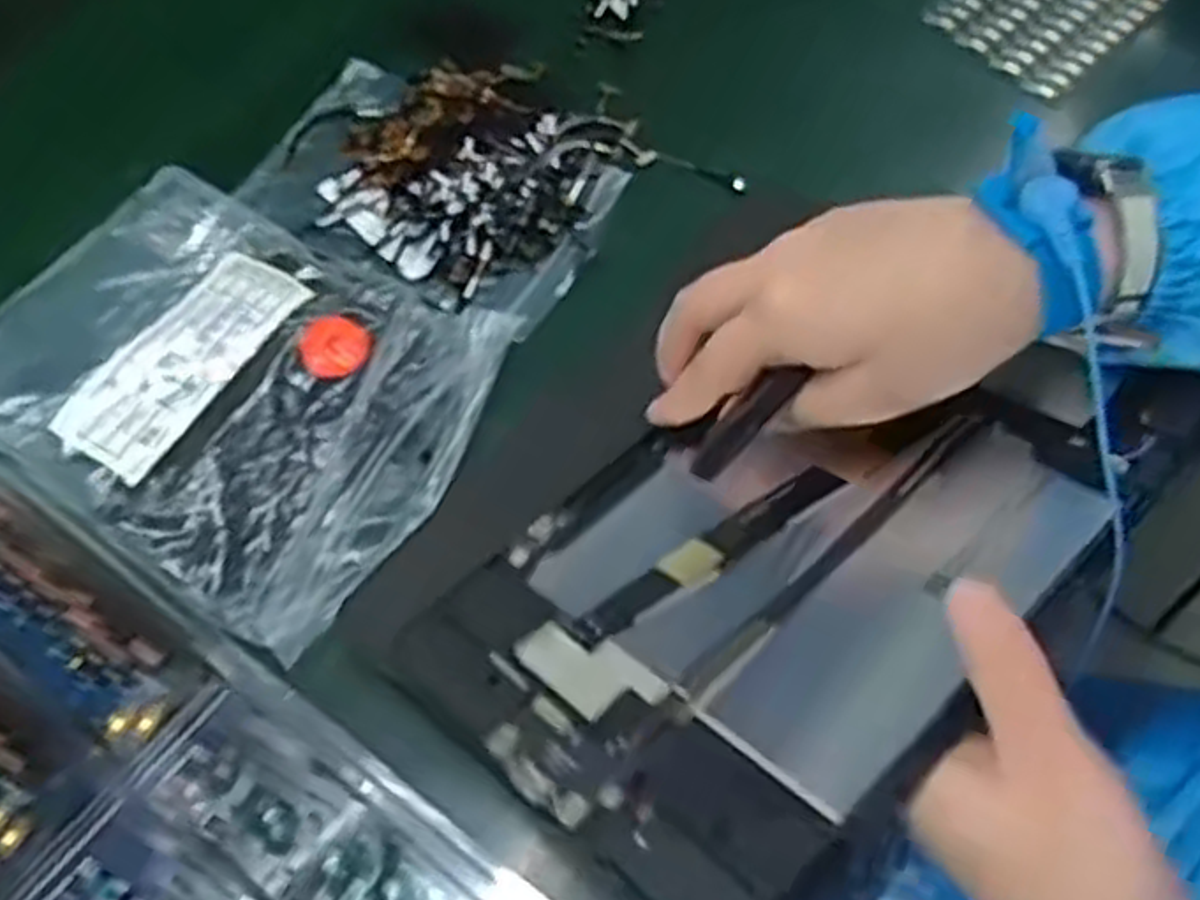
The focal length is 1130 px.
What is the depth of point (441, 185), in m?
0.477
